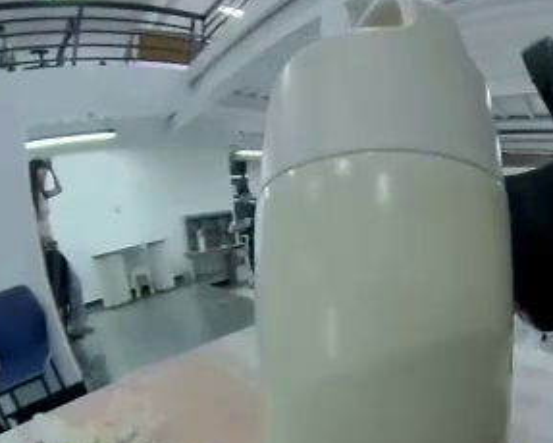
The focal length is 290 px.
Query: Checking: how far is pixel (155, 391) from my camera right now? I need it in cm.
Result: Roughly 41.3 cm from the viewpoint.
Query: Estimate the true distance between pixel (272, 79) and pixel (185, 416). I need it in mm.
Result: Looks like 3704 mm.
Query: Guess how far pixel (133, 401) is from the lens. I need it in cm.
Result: Roughly 39.4 cm from the viewpoint.
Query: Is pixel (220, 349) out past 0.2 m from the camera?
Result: Yep
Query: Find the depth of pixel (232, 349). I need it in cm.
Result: 52.3 cm.
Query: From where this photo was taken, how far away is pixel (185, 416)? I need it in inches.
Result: Its depth is about 13.2 in.
